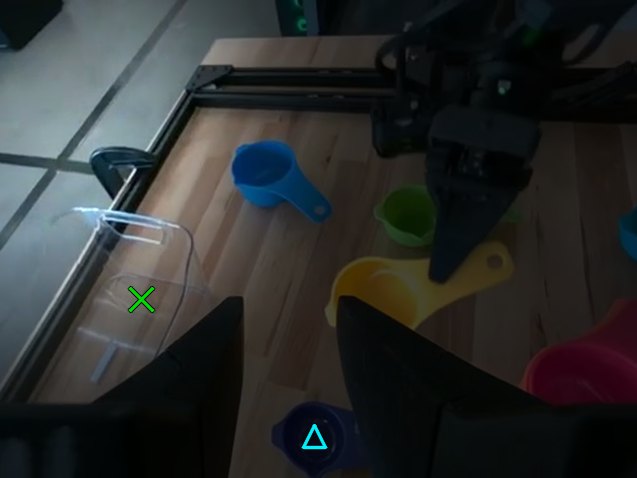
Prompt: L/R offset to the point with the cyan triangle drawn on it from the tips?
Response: right 3.7 centimeters

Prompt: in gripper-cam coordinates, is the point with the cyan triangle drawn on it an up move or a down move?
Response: down

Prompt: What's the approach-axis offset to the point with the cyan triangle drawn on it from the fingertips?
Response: 18.4 centimeters

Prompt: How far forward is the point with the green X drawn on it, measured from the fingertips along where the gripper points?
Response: 33.8 centimeters

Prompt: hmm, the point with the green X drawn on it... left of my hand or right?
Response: left

